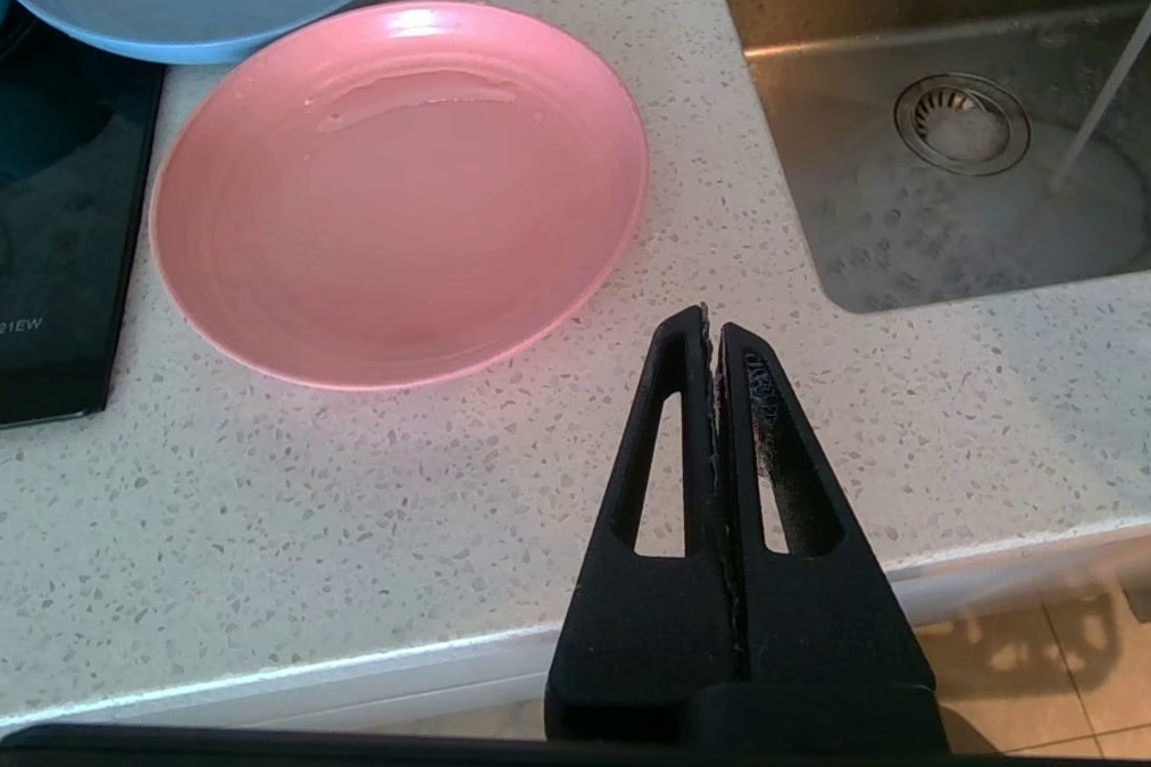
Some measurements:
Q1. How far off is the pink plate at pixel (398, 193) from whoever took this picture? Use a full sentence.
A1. The pink plate at pixel (398, 193) is at a depth of 33.9 centimetres.

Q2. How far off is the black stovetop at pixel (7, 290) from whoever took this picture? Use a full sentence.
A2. The black stovetop at pixel (7, 290) is at a depth of 30.6 centimetres.

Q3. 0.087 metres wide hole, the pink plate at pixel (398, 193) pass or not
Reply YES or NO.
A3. NO

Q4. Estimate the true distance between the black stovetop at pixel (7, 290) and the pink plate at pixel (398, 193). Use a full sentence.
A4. Measured point to point, the black stovetop at pixel (7, 290) and the pink plate at pixel (398, 193) are 16.5 centimetres apart.

